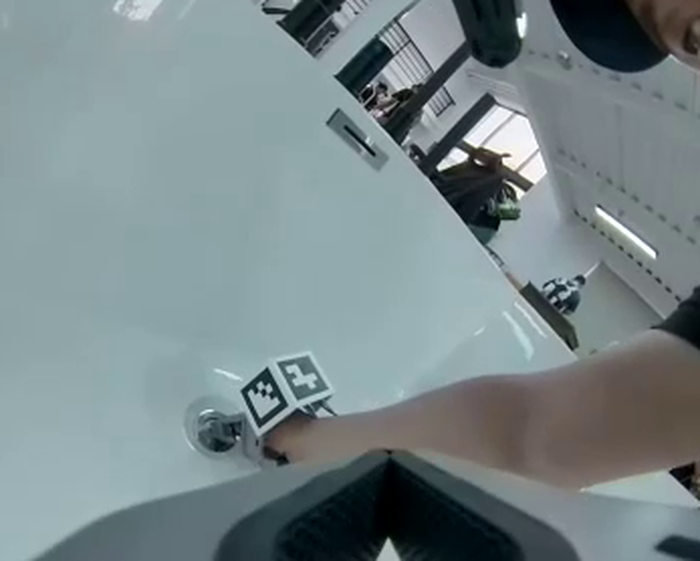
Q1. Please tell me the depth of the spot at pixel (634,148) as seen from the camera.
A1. 7.9 feet

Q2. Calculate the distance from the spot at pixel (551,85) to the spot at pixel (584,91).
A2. 2.5 feet

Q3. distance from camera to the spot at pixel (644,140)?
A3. 7.2 feet

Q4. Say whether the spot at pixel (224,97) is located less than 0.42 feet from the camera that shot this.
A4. Nope

